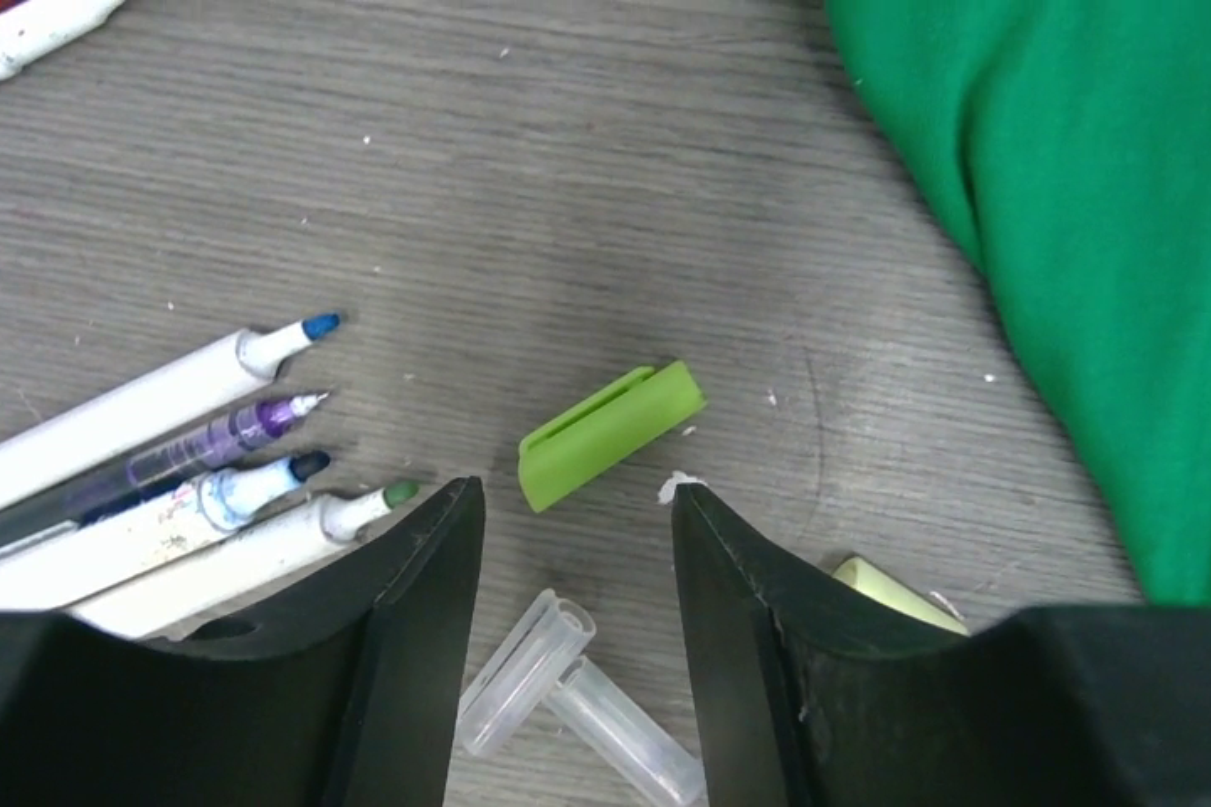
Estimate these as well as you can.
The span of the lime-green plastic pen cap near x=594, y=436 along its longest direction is 4 centimeters.
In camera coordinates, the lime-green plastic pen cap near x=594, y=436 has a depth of 15 centimeters.
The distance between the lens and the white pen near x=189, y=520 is 15 centimeters.
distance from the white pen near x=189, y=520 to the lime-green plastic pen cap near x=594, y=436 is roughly 9 centimeters
